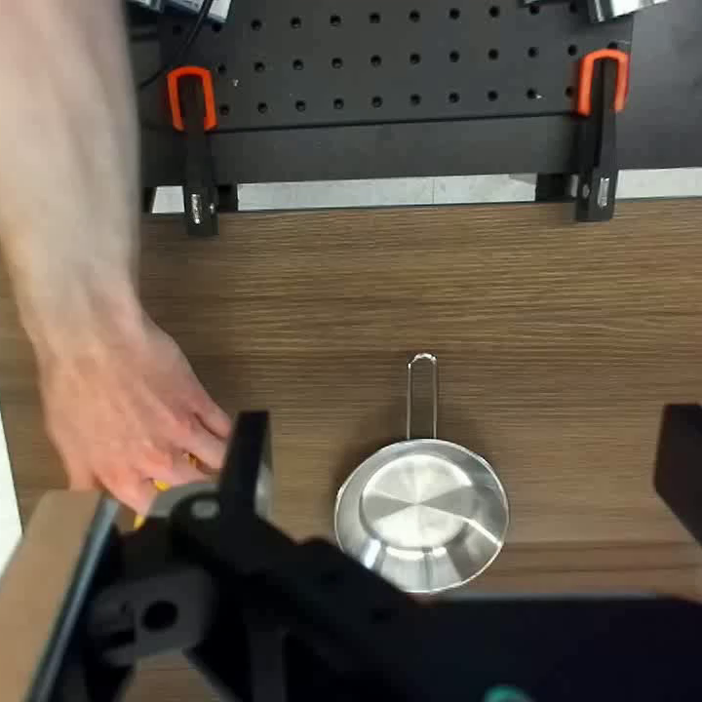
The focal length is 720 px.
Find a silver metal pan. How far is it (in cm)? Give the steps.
Position in the image: (419, 498)
Endpoints: (378, 450), (508, 521)
Size in pixels = √((508 - 378)² + (521 - 450)²) = 148 px
True size ≈ 11.4 cm
Distance from the camera = focal length · true size / size in pixels = 720 · 11.4 / 148 = 55.5 cm
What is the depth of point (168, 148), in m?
0.493
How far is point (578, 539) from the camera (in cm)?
59.1
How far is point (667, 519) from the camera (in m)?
0.583
